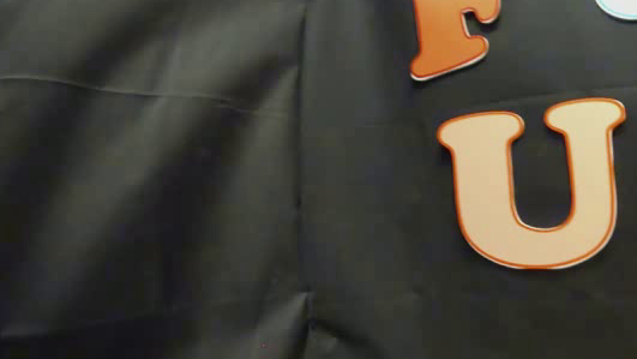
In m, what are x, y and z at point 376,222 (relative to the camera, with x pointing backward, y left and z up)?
(-0.740, -0.112, -0.095)

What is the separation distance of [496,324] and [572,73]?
0.543 meters

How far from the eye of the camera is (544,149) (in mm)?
561

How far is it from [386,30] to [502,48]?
0.298 meters

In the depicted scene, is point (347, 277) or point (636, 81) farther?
point (347, 277)

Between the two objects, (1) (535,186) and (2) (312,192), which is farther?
(2) (312,192)

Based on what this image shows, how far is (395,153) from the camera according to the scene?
75.2 cm

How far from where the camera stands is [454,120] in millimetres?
690

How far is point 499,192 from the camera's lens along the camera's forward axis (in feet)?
2.004

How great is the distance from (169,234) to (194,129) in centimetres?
21.3

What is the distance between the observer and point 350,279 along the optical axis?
73.2cm

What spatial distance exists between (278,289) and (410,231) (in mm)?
296

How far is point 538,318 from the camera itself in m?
0.543

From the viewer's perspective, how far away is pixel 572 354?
49.0 centimetres

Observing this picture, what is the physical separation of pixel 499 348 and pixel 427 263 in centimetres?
23.6

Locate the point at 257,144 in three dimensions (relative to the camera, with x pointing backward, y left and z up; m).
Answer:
(-0.775, 0.128, 0.079)

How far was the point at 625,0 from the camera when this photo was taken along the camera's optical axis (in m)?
0.459

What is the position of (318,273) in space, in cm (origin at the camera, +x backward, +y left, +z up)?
(-76.0, 0.7, -20.9)

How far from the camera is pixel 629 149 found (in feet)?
1.488

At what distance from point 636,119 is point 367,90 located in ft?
1.739
